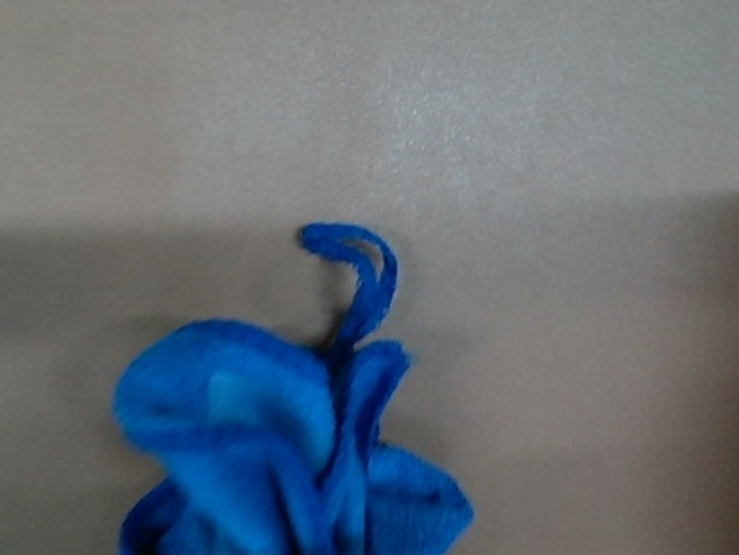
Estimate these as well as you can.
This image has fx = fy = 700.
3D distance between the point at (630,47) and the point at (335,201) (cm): 9
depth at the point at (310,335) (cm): 19
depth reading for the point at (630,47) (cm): 20
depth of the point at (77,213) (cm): 18
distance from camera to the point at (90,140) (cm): 18
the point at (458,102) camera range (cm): 19
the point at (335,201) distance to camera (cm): 19
